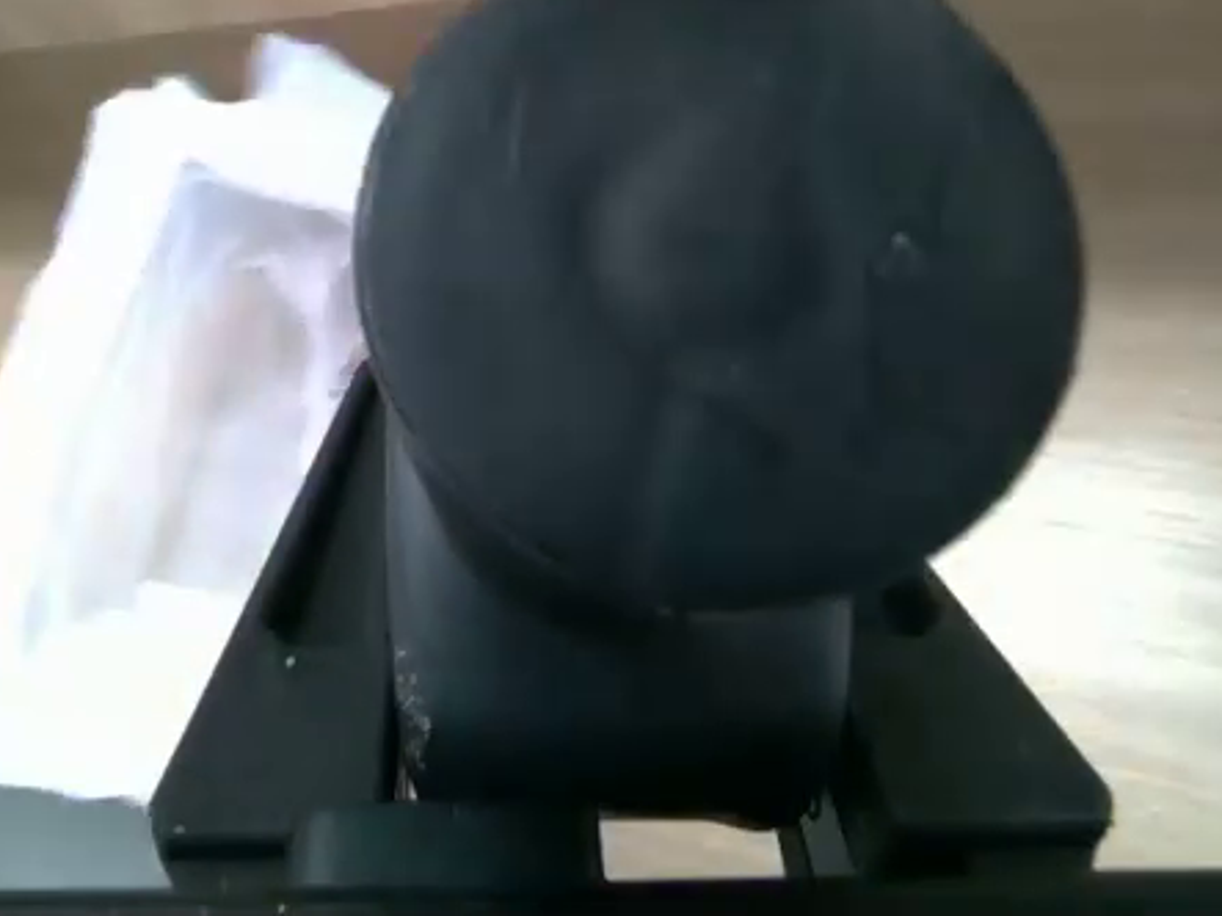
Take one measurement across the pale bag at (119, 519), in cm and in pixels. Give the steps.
Actual span ≈ 33.8 cm
Edges: (21, 785), (296, 46)
Apparent span = √((296 - 21)² + (785 - 46)²) = 789 px
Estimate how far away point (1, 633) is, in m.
0.397
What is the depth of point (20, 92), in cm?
71.9
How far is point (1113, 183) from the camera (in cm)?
39.0
